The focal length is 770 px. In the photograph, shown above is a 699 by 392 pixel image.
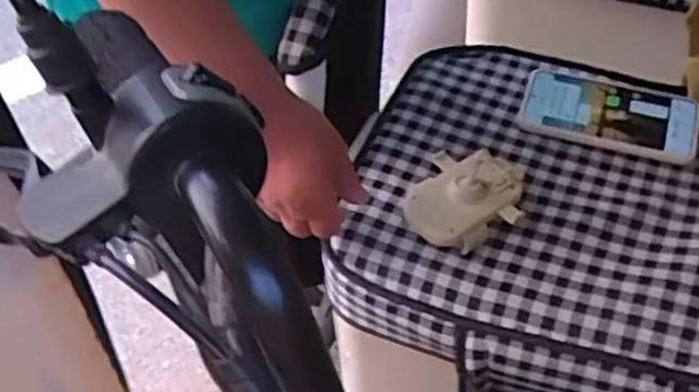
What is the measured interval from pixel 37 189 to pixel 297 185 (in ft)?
0.824

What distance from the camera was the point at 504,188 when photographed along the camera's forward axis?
64.8 centimetres

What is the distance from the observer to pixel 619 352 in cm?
58.3

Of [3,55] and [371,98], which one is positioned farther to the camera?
[3,55]

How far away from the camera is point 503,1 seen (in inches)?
39.51

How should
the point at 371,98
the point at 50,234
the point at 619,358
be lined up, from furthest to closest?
the point at 371,98
the point at 619,358
the point at 50,234

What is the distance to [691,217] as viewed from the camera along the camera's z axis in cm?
66.3

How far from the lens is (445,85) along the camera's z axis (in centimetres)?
75.6

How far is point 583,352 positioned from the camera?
59.1 cm

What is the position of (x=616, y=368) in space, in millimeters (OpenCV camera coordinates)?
(202, 131, 584)

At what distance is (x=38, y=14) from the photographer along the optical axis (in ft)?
0.948

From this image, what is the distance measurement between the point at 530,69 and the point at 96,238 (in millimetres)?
560

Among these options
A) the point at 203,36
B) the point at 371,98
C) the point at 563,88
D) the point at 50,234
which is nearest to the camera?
the point at 50,234

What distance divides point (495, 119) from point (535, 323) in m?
0.220

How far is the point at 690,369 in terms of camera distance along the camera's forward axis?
569 mm

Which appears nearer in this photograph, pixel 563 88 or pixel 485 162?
pixel 485 162

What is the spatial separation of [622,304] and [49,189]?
1.470 feet

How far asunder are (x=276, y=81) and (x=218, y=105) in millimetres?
247

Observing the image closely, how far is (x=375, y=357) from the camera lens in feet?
2.925

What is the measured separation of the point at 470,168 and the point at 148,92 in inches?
15.28

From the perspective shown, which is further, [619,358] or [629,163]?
[629,163]

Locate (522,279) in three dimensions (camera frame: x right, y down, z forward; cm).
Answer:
(14.0, 6.8, 62.7)

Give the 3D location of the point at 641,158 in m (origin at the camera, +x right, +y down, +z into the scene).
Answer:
(0.265, -0.034, 0.699)
